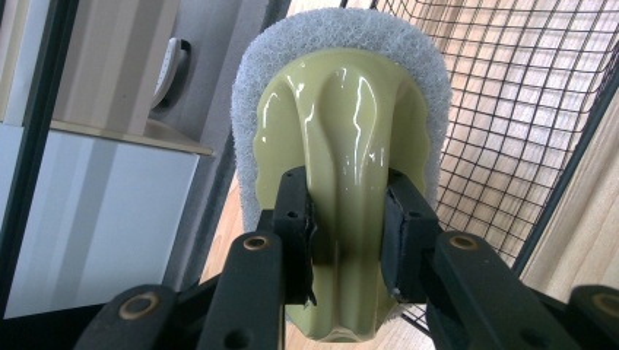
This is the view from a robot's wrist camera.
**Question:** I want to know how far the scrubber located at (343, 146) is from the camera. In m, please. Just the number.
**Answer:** 0.087

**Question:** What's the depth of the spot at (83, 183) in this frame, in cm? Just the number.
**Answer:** 106.3

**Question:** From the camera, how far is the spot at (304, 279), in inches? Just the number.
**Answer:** 3.1

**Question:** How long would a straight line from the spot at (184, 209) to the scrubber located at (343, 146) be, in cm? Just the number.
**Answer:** 140.2

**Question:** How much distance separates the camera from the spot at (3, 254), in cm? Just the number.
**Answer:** 74.0

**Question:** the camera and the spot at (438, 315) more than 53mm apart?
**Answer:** yep

